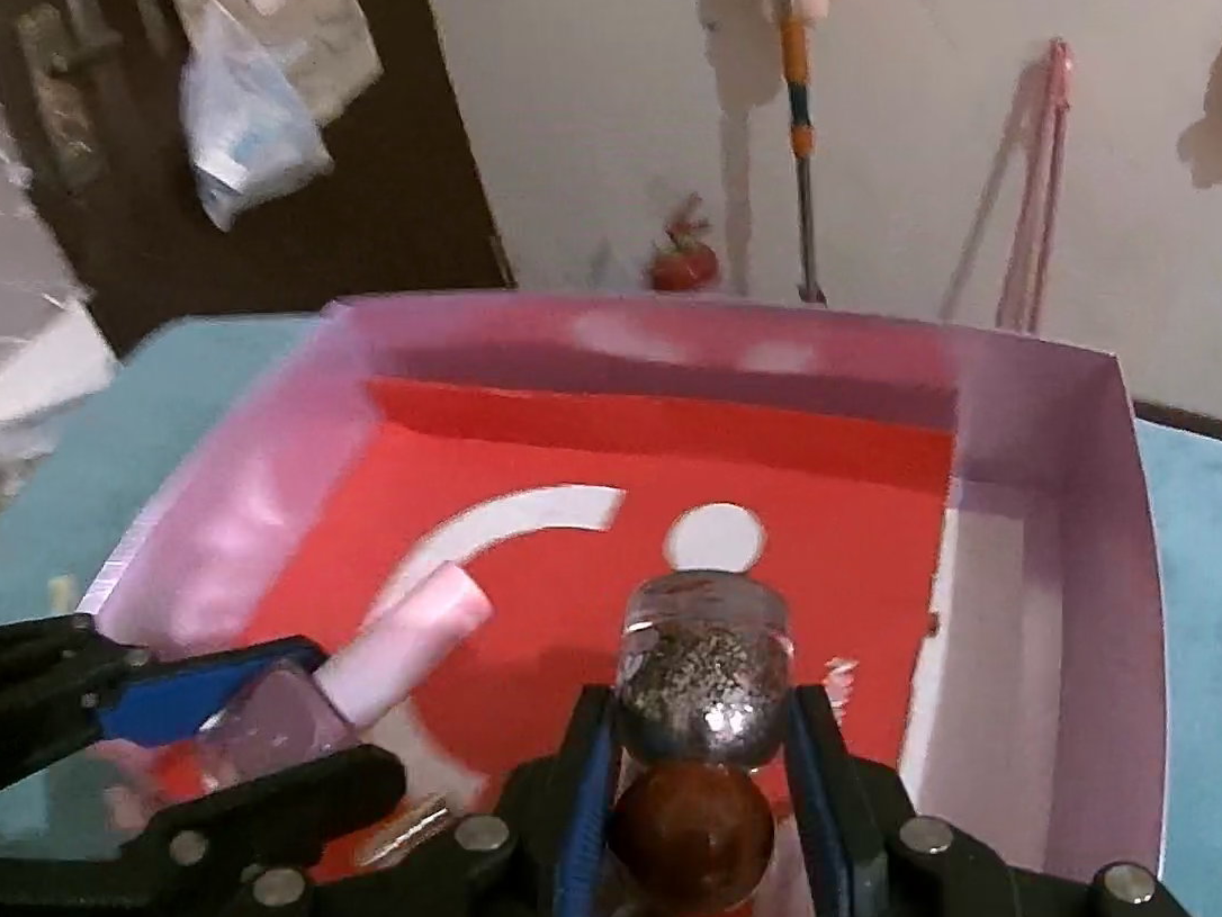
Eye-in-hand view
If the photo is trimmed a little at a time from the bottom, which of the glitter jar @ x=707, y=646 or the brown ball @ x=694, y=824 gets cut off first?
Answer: the brown ball
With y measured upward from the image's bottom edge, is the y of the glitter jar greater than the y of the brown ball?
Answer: yes
